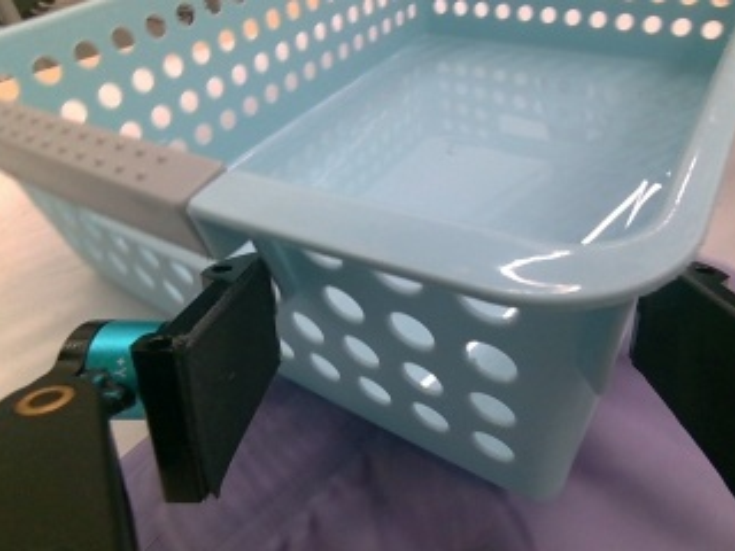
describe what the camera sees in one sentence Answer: A light blue plastic basket with round holes and a grey handle sits over a purple cloth, with the black gripper jaws on either side of its near corner.
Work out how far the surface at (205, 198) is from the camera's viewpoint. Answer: 3.6 in
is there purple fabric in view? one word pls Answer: Yes
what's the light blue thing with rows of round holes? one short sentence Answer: It's a plastic basket.
